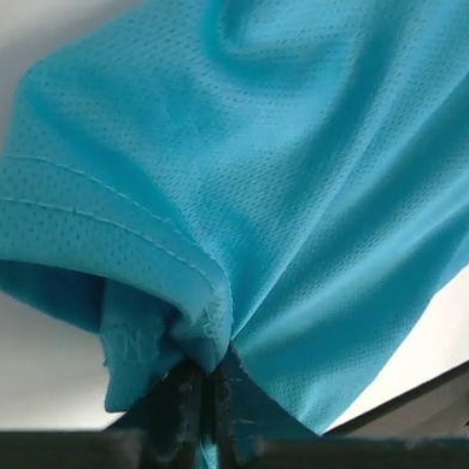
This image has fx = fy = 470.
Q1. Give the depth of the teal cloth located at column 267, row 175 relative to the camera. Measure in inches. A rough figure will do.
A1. 5 inches or so.

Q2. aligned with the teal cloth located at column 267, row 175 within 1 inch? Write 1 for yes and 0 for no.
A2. 0

